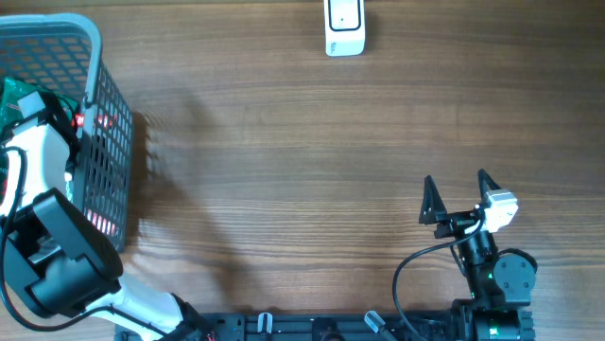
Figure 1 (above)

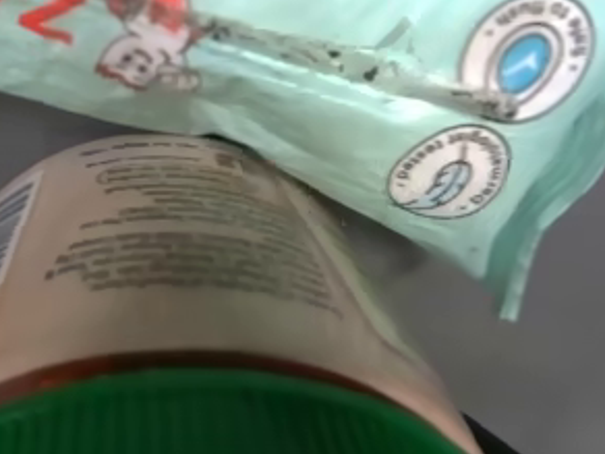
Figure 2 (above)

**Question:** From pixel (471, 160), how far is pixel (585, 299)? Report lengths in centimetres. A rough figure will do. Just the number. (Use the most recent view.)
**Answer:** 5

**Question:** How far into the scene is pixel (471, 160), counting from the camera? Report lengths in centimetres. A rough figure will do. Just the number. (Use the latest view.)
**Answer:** 10

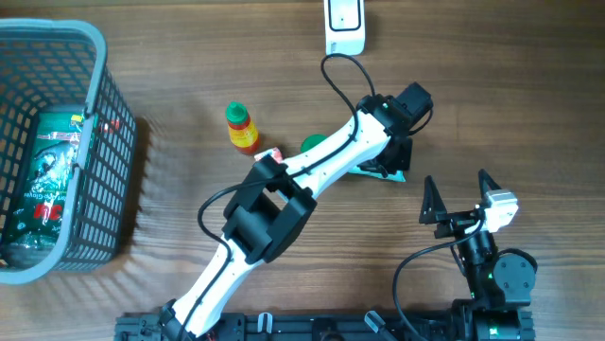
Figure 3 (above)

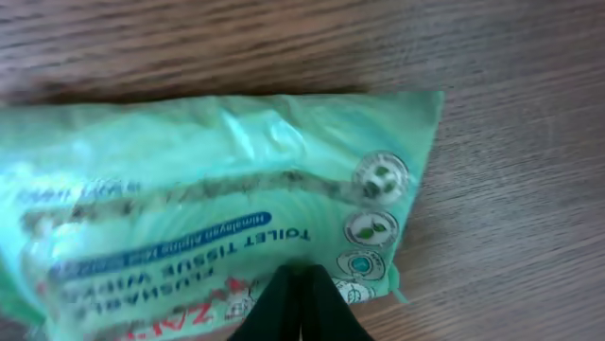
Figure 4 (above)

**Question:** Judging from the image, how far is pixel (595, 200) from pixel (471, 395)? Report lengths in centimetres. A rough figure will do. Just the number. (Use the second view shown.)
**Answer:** 4

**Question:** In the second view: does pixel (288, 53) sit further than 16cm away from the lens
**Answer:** No

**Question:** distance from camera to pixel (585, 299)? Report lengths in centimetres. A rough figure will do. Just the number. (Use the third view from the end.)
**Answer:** 13

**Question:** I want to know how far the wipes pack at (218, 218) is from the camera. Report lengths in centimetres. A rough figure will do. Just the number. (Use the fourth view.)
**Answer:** 8

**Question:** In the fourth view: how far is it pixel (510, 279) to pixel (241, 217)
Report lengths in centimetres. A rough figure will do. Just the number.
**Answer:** 15

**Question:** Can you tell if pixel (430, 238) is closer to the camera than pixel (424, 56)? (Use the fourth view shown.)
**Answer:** No

